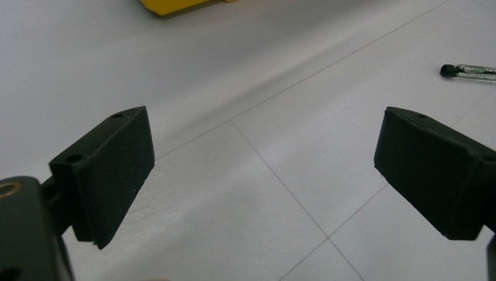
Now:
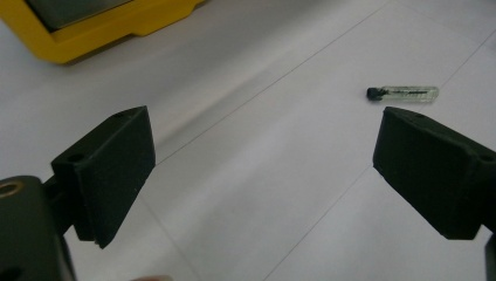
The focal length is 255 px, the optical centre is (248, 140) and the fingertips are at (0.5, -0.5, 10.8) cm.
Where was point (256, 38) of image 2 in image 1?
[334, 14]
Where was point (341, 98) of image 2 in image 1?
[416, 72]
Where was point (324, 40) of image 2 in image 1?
[398, 22]
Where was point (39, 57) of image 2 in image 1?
[145, 6]
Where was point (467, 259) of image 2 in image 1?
out of view
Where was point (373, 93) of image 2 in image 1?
[448, 69]
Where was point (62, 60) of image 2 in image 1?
[162, 12]
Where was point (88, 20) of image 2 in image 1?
out of view
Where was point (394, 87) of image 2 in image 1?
[470, 66]
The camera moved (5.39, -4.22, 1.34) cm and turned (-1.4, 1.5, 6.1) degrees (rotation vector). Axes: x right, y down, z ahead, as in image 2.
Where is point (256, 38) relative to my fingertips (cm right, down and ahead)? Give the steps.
Match in image 1: (334, 14)
Lens distortion: small
Without the rotation = (334, 14) rotated by (1.4, -1.5, -6.1) degrees = (313, -1)
Parallax in x = 313 - 256 = 57 px
Pixels from centre = 313 - 248 = 65 px
Depth = (focal length * move right - pixels from centre * move ahead) / parallax = (255 * 5.39 - 65 * 1.34) / 57 = (1374.45 - 87.1) / 57 = 1287.35 / 57 = 22.6 cm
Right of the camera = (x - centre x) * depth / focal length = (256 - 248) * 22.6 / 255 = 0.7 cm
Down from the camera = (y - centre y) * depth / focal length = (38 - 140) * 22.6 / 255 = -9.0 cm
Offset = (right, down, depth) - fingertips = (0.7, -9.0, 22.6) - (0.5, -0.5, 10.8) = (0.2, -8.5, 11.8) cm
Between the fingers? no
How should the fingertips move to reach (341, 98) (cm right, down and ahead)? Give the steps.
Match in image 1: (416, 72)
Lens distortion: small
Without the rotation = (416, 72) rotated by (1.4, -1.5, -6.1) degrees = (399, 49)
Parallax in x = 399 - 341 = 58 px
Pixels from centre = 399 - 248 = 151 px
Depth = (focal length * move right - pixels from centre * move ahead) / parallax = (255 * 5.39 - 151 * 1.34) / 58 = (1374.45 - 202.34) / 58 = 1172.11 / 58 = 20.2 cm
Right of the camera = (x - centre x) * depth / focal length = (341 - 248) * 20.2 / 255 = 7.4 cm
Down from the camera = (y - centre y) * depth / focal length = (98 - 140) * 20.2 / 255 = -3.3 cm
Offset = (right, down, depth) - fingertips = (7.4, -3.3, 20.2) - (0.5, -0.5, 10.8) = (6.9, -2.8, 9.4) cm
Between the fingers? no
